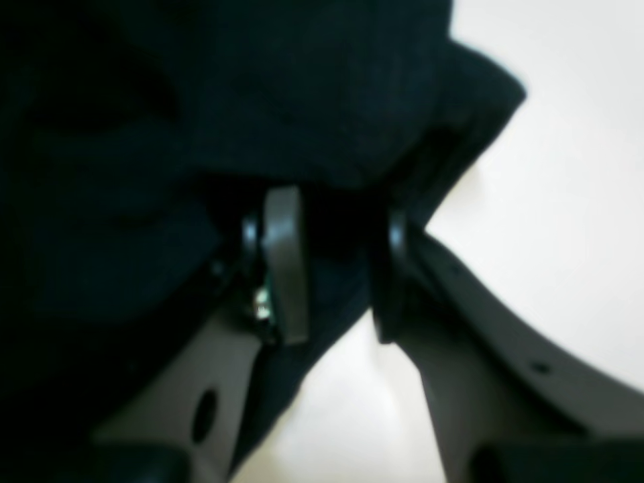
(1) How far into the scene is the spot at pixel <604, 233>, counting from the camera?
1) 0.226 metres
2) 0.125 metres
Solution: 2
(2) The spot at pixel <420, 437> closer than 0.24 metres to the lens?
1) Yes
2) No
Solution: 1
(3) how far is the bare table @ <610, 168> from the spot at pixel <345, 414> in real life
1) 0.123 metres
2) 0.063 metres
3) 0.240 metres
Solution: 1
(4) How far back from the lens is the bare table @ <610, 168>?
1) 0.444 metres
2) 0.120 metres
3) 0.231 metres
Solution: 2
